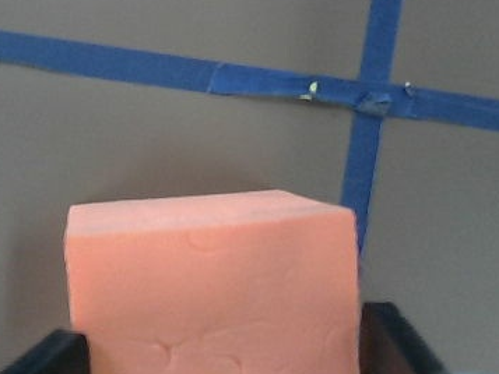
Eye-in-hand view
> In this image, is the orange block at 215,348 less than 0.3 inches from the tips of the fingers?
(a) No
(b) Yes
(a)
